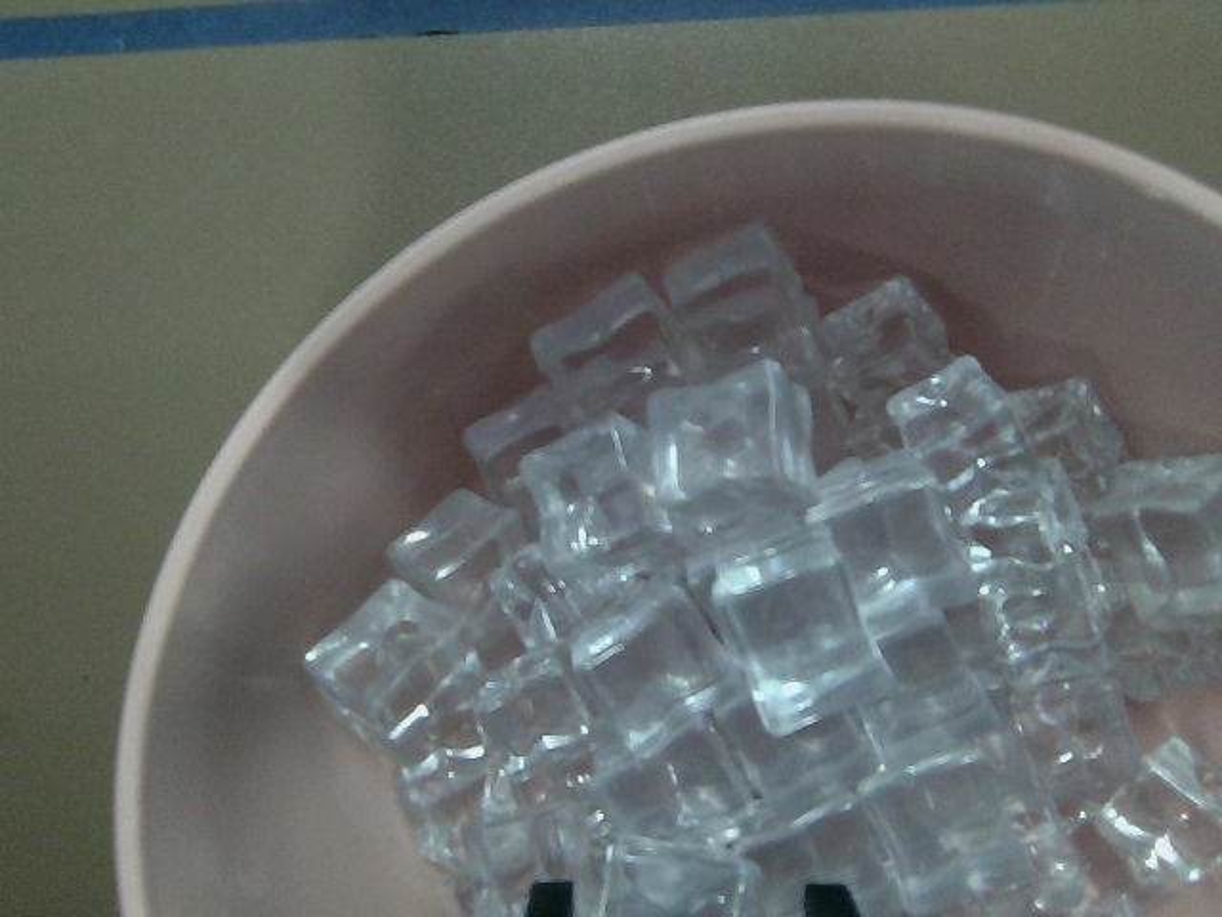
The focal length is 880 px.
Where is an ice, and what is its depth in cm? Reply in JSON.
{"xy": [728, 438], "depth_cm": 15.0}
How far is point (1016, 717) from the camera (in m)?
0.16
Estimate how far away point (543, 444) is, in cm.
16.8
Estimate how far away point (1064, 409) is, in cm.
16.3
